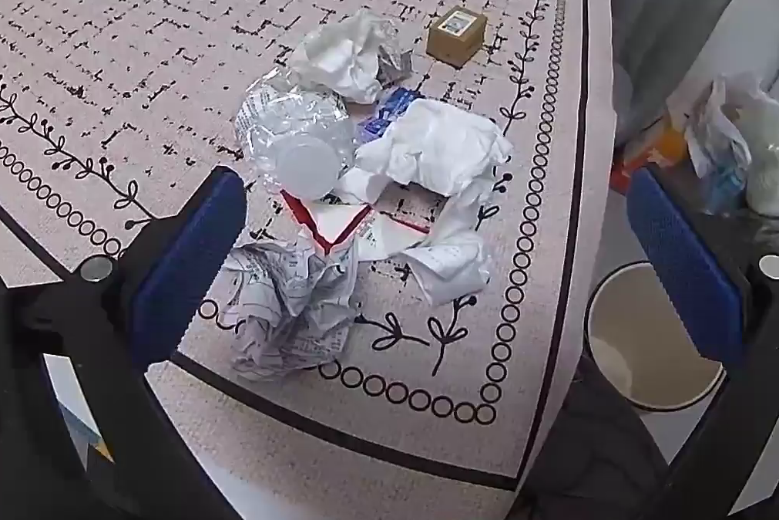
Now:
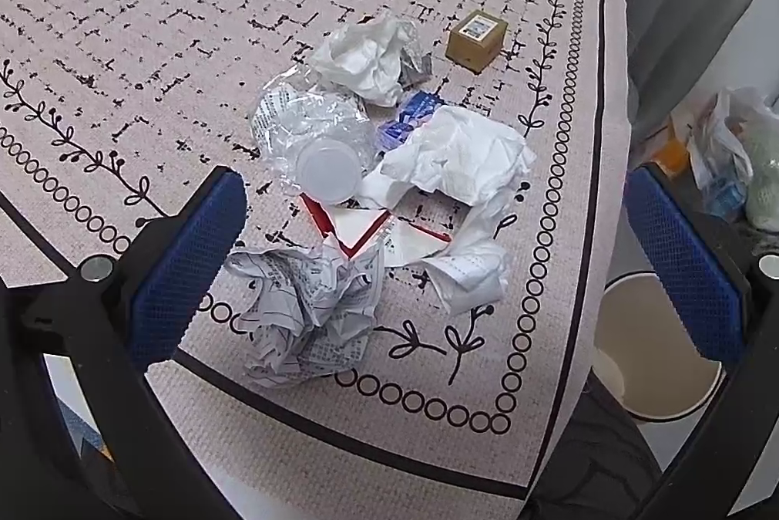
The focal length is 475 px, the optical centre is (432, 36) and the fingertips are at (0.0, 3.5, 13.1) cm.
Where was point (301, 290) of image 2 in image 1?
[278, 282]
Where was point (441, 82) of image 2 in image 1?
[421, 78]
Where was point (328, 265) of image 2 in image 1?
[301, 256]
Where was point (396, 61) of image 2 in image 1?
[374, 58]
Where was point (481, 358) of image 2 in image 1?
[464, 348]
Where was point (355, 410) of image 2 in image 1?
[340, 402]
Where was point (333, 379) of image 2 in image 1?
[317, 372]
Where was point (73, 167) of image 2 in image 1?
[65, 174]
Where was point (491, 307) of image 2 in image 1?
[473, 298]
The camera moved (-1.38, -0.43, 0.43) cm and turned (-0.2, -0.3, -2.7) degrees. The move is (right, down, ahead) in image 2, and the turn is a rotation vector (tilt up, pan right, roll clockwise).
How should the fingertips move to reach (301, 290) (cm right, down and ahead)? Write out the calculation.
In image 1: (278, 282)
Lens distortion: too large to triangulate
Estimated depth: about 15.4 cm
Right of the camera: about -4.9 cm
Down from the camera: about 9.4 cm
From the fingertips = (right, down, depth) - fingertips = (-4.9, 9.4, 15.4) - (0.0, 3.5, 13.1) = (-4.9, 5.9, 2.3) cm
Is that point where the fingertips would close? no
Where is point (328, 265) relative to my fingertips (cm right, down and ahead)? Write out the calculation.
In image 1: (301, 256)
Lens distortion: too large to triangulate
Estimated depth: about 15.7 cm
Right of the camera: about -3.8 cm
Down from the camera: about 8.4 cm
From the fingertips = (right, down, depth) - fingertips = (-3.8, 8.4, 15.7) - (0.0, 3.5, 13.1) = (-3.8, 4.9, 2.6) cm
Is that point where the fingertips would close? no
